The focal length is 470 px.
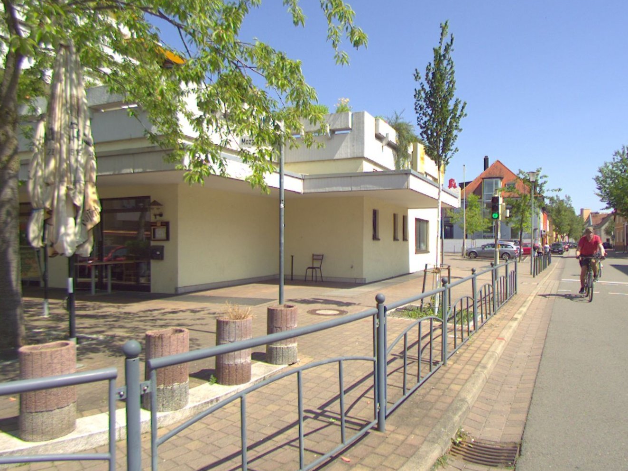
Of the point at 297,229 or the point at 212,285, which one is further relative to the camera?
the point at 297,229

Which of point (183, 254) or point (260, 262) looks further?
point (260, 262)

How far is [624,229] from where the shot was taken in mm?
74286

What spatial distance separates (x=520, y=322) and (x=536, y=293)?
482 centimetres

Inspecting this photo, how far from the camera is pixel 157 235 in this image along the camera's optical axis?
39.8 feet

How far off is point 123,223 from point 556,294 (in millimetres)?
13398

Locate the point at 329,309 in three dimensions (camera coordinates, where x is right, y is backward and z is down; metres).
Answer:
(0.31, -9.11, 1.38)

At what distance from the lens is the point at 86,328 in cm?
751

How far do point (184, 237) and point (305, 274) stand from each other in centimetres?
475

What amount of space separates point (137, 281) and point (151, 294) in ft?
13.0

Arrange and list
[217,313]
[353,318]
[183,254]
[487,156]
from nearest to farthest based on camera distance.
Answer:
1. [353,318]
2. [217,313]
3. [183,254]
4. [487,156]

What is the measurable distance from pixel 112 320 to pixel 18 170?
2.85 m

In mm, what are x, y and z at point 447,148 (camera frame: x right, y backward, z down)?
(2570, -8884, -1608)

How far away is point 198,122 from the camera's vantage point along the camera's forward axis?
5.48m

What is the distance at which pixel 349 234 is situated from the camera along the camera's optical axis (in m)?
15.0

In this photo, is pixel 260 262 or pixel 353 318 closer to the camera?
pixel 353 318

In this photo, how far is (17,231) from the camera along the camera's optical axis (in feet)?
21.2

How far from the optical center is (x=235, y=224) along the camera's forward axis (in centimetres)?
1405

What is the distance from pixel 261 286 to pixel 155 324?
18.4ft

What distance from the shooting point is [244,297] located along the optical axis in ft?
35.7

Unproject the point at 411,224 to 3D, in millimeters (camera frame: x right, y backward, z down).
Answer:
(4190, -19927, -474)

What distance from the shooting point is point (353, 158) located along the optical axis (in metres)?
14.9

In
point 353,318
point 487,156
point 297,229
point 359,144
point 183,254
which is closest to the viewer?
point 353,318
